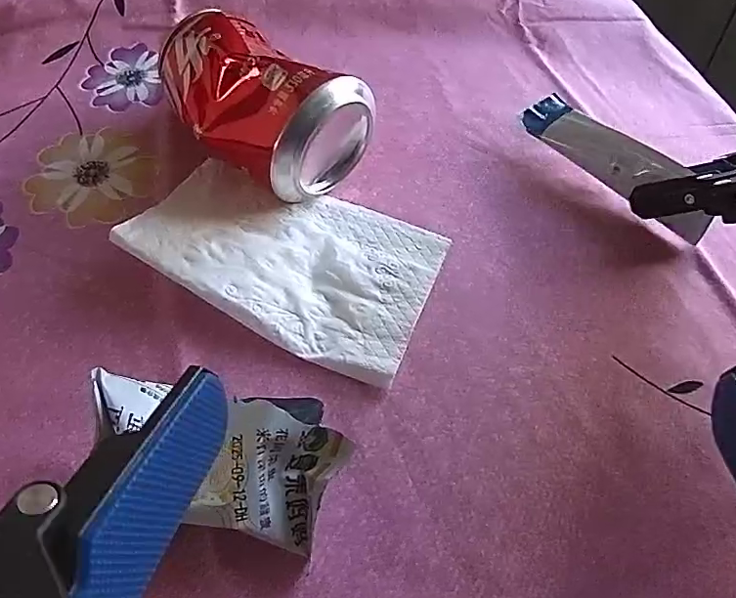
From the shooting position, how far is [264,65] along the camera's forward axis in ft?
0.812

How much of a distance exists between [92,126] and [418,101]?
19.6cm

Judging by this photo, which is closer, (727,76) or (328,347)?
(328,347)

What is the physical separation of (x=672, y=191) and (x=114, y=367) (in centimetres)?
26.6

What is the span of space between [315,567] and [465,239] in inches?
6.59

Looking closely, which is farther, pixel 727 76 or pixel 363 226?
pixel 727 76

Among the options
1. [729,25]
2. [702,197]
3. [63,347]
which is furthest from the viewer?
[729,25]

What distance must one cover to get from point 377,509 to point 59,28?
355 mm

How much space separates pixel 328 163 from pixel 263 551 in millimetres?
168

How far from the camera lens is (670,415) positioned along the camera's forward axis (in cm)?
23.3

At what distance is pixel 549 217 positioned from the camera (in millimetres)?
302

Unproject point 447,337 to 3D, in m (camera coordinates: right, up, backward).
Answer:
(0.032, -0.016, -0.248)

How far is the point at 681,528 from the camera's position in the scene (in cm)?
20.0

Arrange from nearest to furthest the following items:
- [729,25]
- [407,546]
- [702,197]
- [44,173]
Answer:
[407,546], [702,197], [44,173], [729,25]

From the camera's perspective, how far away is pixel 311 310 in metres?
0.245

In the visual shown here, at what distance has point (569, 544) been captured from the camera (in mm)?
196

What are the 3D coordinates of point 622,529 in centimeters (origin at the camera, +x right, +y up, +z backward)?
(9.1, -9.0, -20.0)

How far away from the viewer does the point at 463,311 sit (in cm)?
25.8

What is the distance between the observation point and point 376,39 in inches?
15.41

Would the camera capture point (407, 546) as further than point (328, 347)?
No

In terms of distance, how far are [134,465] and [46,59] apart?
0.345 meters

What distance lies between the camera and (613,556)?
0.634ft

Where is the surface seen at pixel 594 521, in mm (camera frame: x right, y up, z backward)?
(80, -85, -202)
